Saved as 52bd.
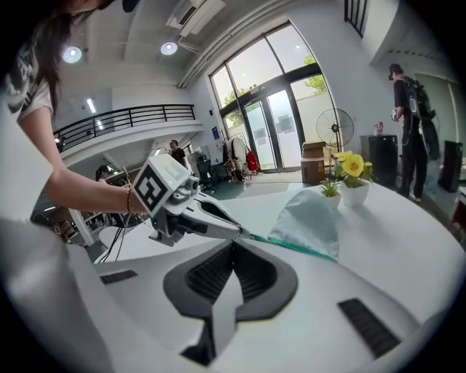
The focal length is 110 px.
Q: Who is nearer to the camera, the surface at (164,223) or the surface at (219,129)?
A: the surface at (164,223)
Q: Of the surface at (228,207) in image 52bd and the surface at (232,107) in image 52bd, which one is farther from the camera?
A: the surface at (232,107) in image 52bd
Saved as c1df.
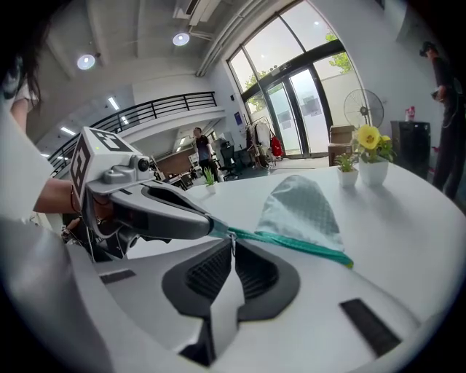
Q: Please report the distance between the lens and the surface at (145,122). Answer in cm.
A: 280 centimeters
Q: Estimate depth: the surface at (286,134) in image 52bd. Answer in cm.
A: 276 centimeters
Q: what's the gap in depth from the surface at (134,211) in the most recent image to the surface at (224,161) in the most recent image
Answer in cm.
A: 309 centimeters
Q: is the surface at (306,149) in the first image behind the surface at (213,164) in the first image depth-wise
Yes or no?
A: no
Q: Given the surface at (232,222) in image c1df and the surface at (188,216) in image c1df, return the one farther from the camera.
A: the surface at (232,222) in image c1df
